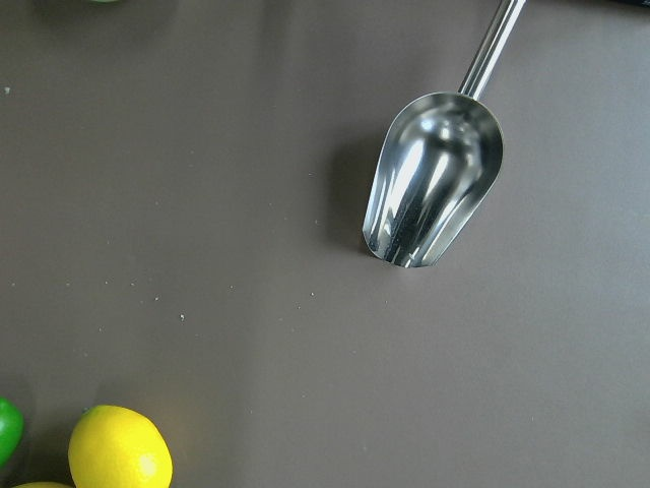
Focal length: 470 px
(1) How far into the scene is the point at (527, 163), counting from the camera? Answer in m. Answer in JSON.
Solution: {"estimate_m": 0.431}
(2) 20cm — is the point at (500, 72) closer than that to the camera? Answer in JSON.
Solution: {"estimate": false}
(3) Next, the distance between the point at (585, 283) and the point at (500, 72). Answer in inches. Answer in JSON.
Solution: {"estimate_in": 8.2}
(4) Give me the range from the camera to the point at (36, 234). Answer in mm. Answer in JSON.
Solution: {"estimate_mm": 408}
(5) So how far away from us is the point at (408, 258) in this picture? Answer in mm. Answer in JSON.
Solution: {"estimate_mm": 406}
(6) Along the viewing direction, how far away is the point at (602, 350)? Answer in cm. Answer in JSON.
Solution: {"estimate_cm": 42.0}
